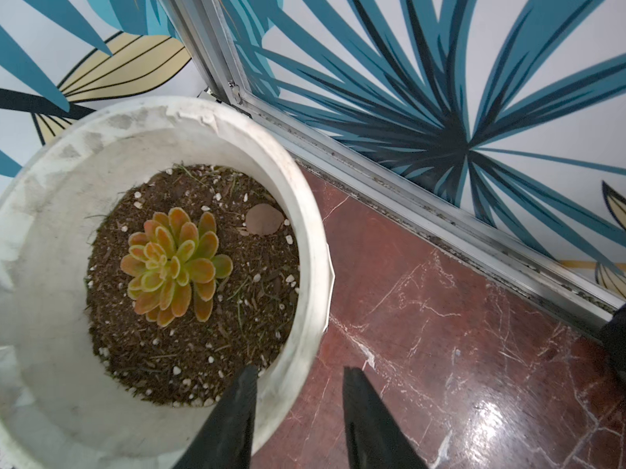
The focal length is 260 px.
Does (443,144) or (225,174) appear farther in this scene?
(443,144)

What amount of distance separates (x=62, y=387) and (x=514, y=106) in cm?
29.7

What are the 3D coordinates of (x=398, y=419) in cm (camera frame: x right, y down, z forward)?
(7.2, 14.7, 23.1)

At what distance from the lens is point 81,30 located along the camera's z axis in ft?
0.608

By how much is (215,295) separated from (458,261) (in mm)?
220

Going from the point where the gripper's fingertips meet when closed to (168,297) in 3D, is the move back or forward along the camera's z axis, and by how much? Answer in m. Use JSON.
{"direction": "forward", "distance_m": 0.042}

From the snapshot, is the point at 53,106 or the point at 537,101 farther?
the point at 53,106

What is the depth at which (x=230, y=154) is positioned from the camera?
0.150 metres

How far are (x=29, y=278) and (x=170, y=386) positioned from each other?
0.092 metres

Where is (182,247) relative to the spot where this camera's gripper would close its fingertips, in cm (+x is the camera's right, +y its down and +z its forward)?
(-6.6, -4.3, 4.3)

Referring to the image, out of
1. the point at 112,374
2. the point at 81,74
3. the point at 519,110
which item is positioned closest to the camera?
the point at 112,374

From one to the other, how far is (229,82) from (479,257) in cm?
32.8

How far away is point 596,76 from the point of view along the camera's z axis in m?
0.138

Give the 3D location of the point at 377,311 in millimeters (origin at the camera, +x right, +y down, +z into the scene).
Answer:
(58, 66, 247)

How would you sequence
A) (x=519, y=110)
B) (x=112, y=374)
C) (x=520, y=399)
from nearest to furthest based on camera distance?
(x=112, y=374), (x=519, y=110), (x=520, y=399)

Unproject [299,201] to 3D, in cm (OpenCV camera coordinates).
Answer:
(-0.6, -1.4, 11.6)

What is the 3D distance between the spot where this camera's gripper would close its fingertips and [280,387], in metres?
0.013

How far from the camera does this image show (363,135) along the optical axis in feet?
0.961

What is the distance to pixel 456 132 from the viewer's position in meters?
0.218

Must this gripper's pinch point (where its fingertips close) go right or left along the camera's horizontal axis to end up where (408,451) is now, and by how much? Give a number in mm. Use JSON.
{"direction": "right", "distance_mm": 26}

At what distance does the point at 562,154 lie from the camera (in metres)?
0.185

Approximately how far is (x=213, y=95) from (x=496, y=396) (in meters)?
0.415

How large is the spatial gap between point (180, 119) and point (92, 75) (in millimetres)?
153

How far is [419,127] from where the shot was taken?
0.769 feet

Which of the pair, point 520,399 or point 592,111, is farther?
point 520,399

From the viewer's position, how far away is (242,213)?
15.9 cm

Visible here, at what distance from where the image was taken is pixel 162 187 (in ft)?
0.545
